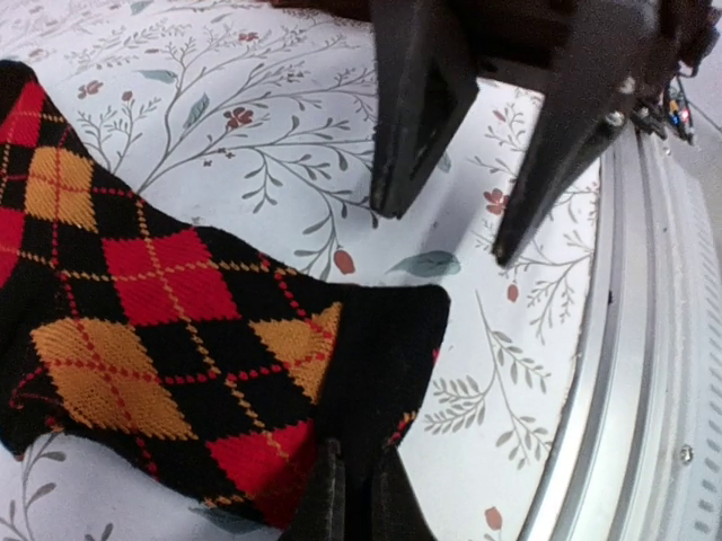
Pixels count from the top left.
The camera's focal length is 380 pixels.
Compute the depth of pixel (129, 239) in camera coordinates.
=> 11.3 centimetres
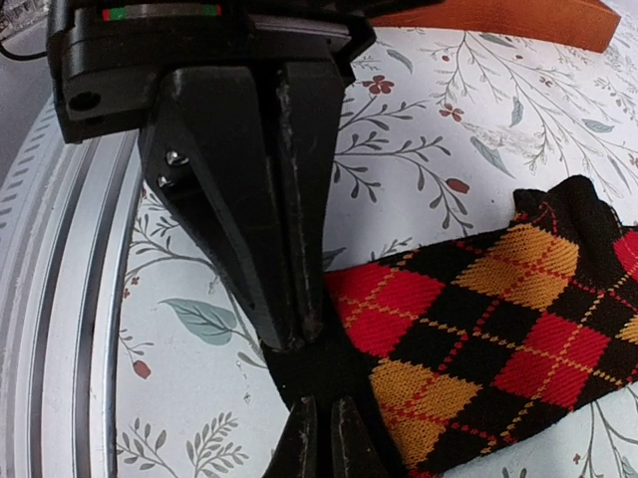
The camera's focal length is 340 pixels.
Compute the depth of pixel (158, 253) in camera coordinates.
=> 13.6 centimetres
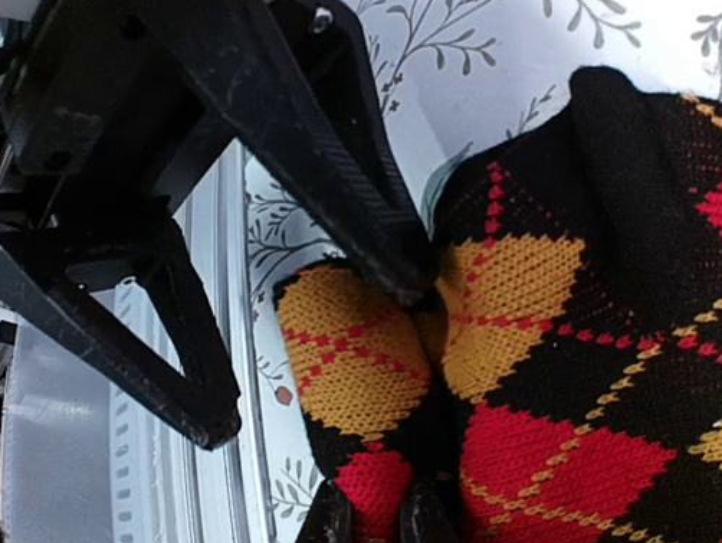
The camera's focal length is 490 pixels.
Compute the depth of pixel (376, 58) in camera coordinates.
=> 16.7 centimetres
